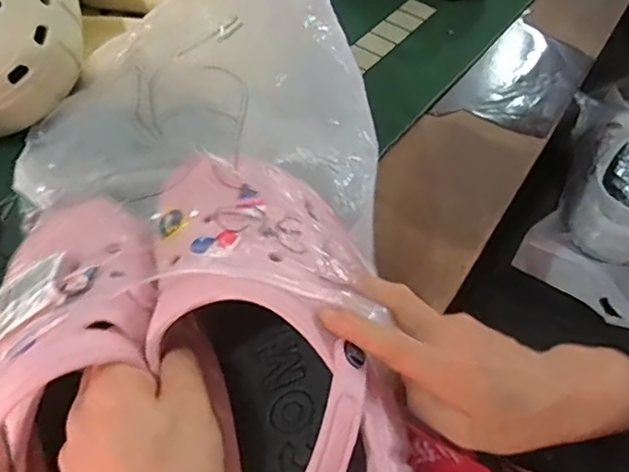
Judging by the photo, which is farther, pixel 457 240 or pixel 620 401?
pixel 457 240

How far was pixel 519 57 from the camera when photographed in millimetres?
625

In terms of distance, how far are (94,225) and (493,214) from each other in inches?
12.77

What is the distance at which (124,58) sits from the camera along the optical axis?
1.672ft

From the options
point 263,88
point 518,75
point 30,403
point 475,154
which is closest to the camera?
point 30,403

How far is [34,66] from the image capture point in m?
0.51

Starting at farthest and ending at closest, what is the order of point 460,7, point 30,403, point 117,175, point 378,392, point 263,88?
1. point 460,7
2. point 263,88
3. point 117,175
4. point 378,392
5. point 30,403

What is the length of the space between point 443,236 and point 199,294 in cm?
26.1

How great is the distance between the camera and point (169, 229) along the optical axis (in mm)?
357

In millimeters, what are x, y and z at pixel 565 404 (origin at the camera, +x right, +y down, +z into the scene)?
(133, 88, 299)

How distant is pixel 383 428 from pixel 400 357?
35 mm

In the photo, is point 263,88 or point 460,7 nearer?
point 263,88

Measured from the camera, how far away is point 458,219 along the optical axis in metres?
0.51

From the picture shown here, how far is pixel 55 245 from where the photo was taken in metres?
0.37

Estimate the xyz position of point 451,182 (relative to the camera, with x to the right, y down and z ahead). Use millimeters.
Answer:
(130, -51, 530)

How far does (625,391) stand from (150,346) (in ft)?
0.82

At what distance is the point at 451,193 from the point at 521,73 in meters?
0.20

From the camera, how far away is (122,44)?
1.766 ft

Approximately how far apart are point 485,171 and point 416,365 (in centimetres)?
29.8

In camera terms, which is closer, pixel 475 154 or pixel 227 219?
pixel 227 219

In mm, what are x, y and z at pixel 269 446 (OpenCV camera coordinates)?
(-22, 107, 309)

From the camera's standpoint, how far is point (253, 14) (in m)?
0.45

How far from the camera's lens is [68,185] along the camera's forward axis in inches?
16.51
